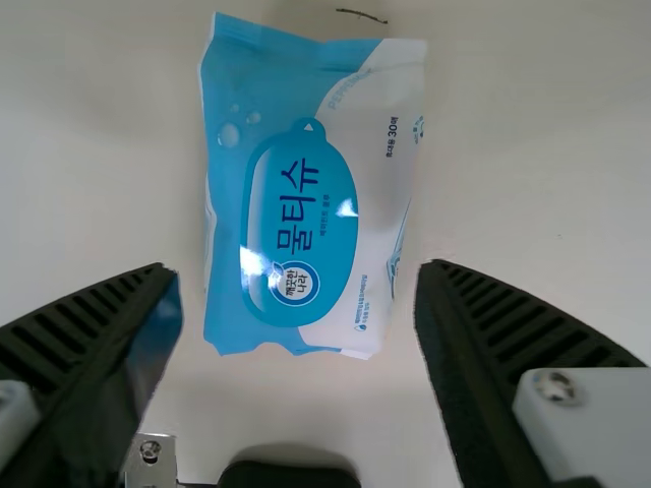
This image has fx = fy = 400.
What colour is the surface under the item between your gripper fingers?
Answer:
The surface is off-white.
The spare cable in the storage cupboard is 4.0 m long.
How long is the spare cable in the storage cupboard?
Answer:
The spare cable is 4.0 m long.
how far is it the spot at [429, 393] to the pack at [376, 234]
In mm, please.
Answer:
132
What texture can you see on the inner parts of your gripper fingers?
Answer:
They have a row of parallel ridges with slots between them.
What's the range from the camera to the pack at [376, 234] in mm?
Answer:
149
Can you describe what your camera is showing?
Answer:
A blue and white pack of wet wipes with Korean writing lies on a pale surface between two black ridged gripper fingers.
